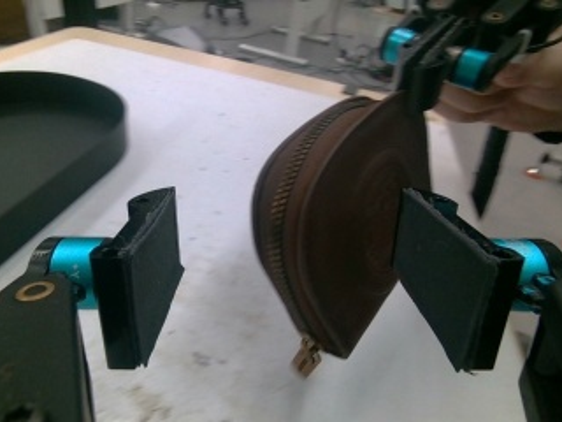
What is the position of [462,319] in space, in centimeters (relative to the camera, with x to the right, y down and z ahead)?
(3.6, 2.2, 7.9)

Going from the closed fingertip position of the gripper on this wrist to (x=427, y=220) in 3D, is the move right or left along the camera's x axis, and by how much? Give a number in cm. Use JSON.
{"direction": "right", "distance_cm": 3.2}

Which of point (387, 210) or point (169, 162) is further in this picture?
point (169, 162)

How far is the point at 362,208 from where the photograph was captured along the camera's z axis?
0.478 ft

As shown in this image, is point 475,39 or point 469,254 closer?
point 469,254

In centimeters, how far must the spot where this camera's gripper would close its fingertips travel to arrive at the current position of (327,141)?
4.0

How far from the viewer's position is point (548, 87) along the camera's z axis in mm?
240

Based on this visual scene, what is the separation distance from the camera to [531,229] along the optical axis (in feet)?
5.267

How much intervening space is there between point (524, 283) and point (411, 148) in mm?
99

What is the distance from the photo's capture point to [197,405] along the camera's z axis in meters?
0.162

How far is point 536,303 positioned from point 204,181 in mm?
244

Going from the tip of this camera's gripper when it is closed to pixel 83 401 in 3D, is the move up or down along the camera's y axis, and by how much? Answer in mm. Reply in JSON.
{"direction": "down", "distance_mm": 17}

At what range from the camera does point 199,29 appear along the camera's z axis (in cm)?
284.7

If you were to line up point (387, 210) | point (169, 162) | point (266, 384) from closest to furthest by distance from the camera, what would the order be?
point (387, 210), point (266, 384), point (169, 162)

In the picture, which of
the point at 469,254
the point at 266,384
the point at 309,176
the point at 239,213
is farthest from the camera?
the point at 239,213

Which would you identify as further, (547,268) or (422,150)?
(422,150)

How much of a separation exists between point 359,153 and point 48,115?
308 mm

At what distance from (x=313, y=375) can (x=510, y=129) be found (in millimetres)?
218

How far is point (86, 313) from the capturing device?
0.183 meters

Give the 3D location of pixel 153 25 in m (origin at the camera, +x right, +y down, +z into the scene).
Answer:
(-0.886, -1.291, 2.568)

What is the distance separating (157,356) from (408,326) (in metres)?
0.137

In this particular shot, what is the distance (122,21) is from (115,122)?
2.476 metres

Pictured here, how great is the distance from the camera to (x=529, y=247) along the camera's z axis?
0.276 feet

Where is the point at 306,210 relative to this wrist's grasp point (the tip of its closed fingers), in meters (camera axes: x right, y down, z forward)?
(0.006, -0.006, 0.012)

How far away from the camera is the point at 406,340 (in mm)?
212

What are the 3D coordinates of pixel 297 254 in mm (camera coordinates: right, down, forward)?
(5, 14, 126)

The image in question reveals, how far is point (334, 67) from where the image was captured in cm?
263.5
